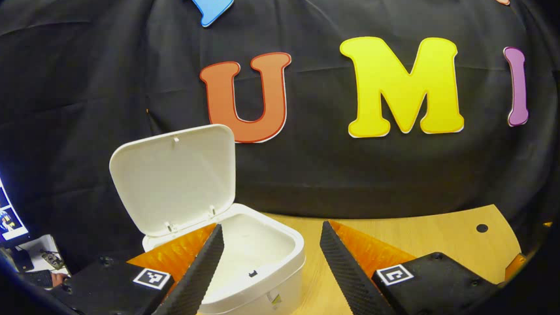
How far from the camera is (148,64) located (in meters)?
0.678

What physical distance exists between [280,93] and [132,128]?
60.4cm

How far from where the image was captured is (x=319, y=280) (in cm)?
40.8

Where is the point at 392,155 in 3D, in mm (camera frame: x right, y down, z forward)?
(292, -1, 488)

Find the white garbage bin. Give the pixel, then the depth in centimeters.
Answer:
(257,275), 19.8 centimeters

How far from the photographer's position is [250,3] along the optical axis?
0.529m

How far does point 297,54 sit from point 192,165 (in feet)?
1.462

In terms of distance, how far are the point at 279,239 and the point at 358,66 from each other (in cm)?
48.9

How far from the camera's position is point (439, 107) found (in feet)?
1.372

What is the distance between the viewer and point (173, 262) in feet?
0.283

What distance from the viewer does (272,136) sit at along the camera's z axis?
0.576 m

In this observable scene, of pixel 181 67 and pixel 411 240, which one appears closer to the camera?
pixel 411 240

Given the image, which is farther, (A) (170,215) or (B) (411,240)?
(B) (411,240)

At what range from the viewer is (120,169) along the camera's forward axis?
0.698ft

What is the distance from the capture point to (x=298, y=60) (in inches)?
20.37

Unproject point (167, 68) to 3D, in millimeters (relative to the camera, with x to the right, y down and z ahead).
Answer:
(-443, -386, 662)

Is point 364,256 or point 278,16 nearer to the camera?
point 364,256

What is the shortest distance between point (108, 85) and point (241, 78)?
544 mm
